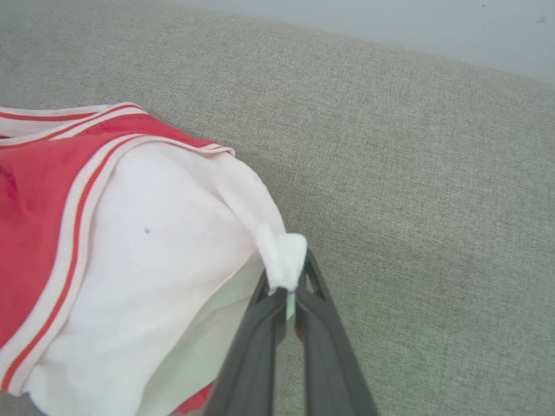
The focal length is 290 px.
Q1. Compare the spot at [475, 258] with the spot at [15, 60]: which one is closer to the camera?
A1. spot at [475, 258]

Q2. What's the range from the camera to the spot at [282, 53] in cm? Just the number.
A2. 24.8

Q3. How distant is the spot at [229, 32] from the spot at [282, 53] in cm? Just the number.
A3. 5.7

